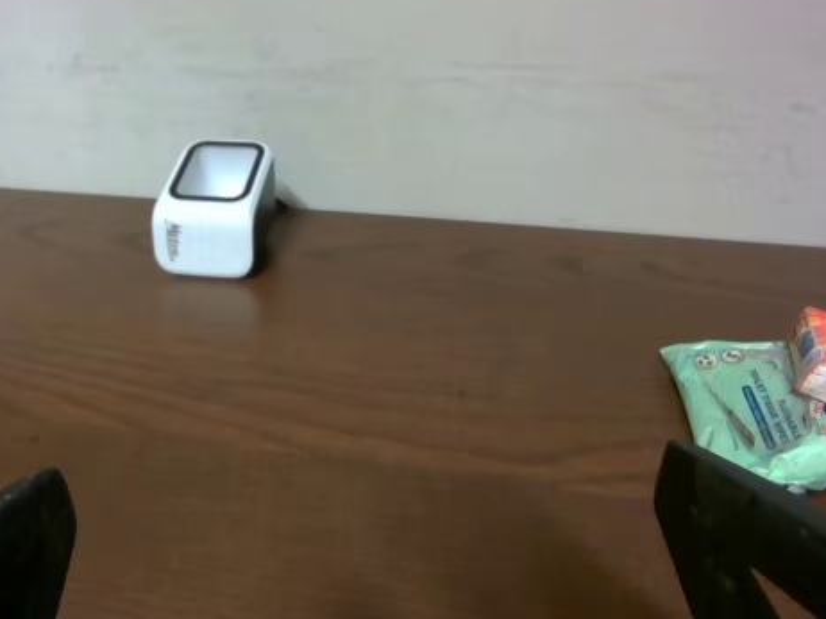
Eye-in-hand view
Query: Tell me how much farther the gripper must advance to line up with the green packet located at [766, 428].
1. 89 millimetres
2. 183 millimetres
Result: 2
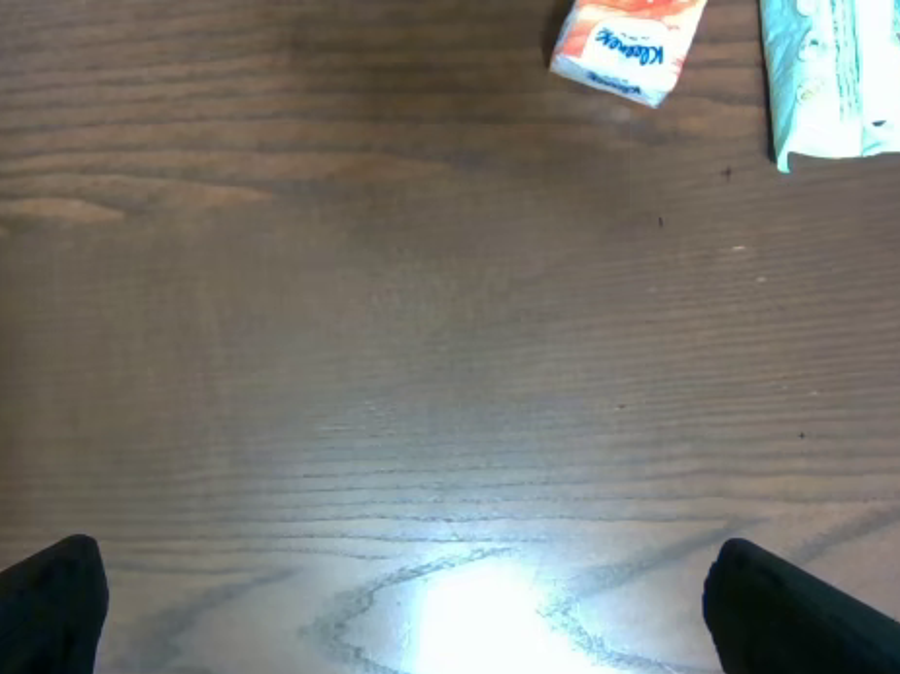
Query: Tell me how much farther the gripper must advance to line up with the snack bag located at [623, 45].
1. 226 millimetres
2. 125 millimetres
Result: 1
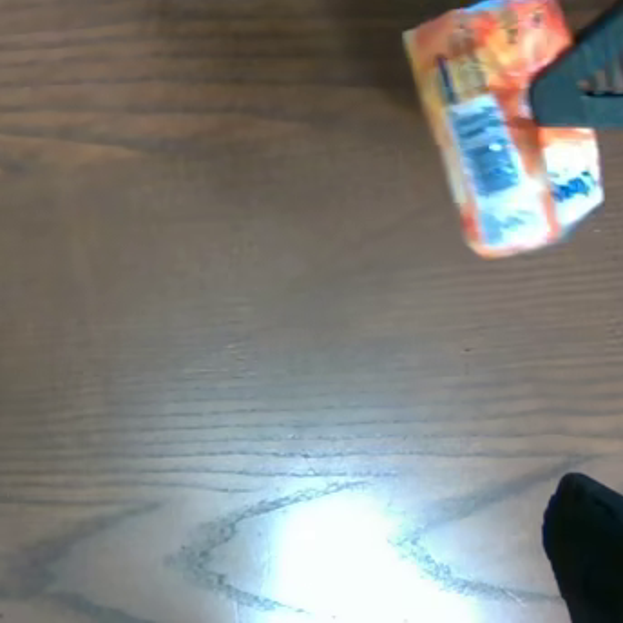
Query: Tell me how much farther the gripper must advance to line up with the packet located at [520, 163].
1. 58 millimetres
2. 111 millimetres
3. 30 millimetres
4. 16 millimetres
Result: 2
